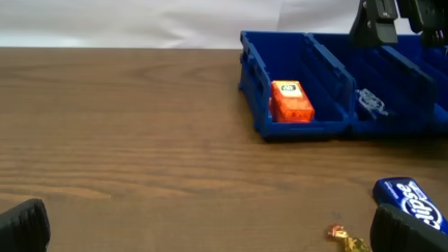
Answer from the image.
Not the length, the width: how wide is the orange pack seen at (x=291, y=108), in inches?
1.7 inches
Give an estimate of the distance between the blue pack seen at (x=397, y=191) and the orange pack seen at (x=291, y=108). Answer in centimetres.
13.5 centimetres
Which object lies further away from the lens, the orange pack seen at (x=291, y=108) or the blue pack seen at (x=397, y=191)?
the orange pack
